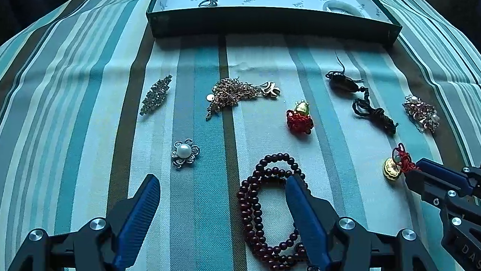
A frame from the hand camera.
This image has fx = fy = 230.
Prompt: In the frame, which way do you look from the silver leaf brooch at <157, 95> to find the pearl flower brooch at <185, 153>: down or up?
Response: Down

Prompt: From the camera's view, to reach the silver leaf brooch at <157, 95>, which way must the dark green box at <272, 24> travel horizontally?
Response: Left

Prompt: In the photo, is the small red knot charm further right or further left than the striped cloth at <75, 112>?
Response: Right

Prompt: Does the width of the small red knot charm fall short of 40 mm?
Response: Yes

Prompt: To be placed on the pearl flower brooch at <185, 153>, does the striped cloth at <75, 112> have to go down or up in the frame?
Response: Down

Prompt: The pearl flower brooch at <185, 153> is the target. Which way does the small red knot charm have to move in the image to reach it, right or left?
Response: Left

